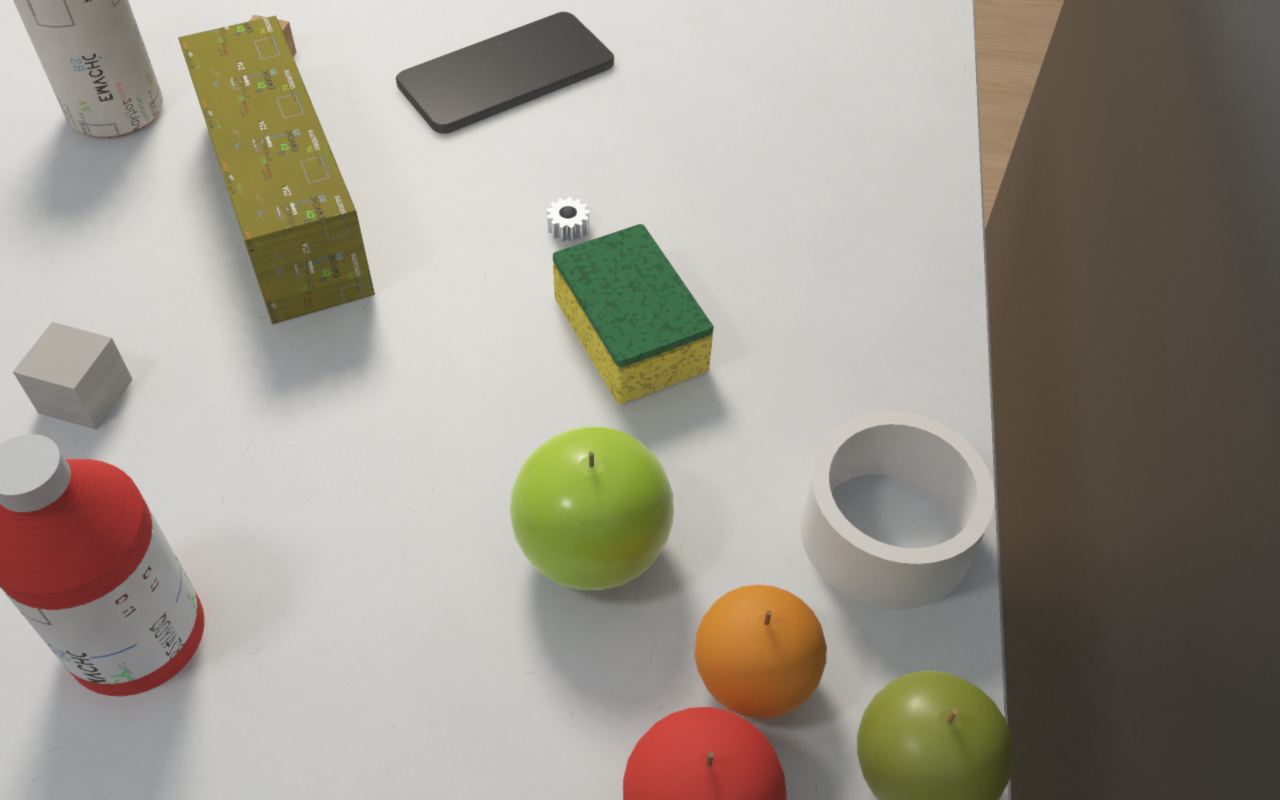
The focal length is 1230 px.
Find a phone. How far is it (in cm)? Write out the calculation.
Pixel: (503, 71)
Edge pixels: (413, 106), (596, 37)
Span in the image = sqrt((596 - 413)^2 + (106 - 37)^2) = 196 px
True span: about 14.9 cm
Depth = focal length * true span / span in the image = 1230 * 14.9 / 196 = 93.5 cm
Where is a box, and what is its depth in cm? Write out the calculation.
Pixel: (278, 169)
Edge pixels: (225, 182), (330, 148)
Span in the image = sqrt((330 - 225)^2 + (182 - 148)^2) = 110 px
True span: about 6.4 cm
Depth = focal length * true span / span in the image = 1230 * 6.4 / 110 = 71.6 cm
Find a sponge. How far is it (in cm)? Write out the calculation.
Pixel: (632, 313)
Edge pixels: (590, 240), (675, 382)
Span in the image = sqrt((675 - 590)^2 + (382 - 240)^2) = 165 px
True span: about 10.2 cm
Depth = focal length * true span / span in the image = 1230 * 10.2 / 165 = 76.0 cm
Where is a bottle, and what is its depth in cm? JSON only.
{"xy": [93, 569], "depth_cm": 52.1}
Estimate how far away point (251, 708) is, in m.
0.599
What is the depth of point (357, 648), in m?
0.620
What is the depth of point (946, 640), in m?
0.629
